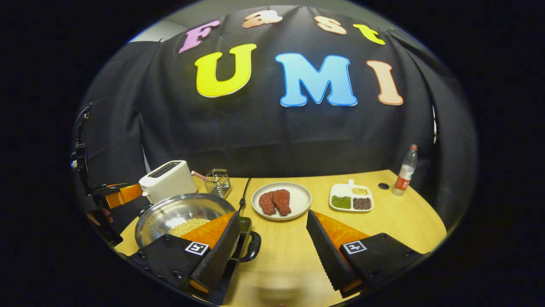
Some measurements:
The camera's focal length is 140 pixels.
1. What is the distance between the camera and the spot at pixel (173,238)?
6.1 cm
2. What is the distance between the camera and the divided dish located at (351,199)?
40.0 cm
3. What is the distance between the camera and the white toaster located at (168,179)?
35.3 cm
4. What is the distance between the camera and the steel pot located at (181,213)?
26.4 cm
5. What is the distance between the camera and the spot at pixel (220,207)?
27.7 cm
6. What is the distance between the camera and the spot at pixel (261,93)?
53.1 cm
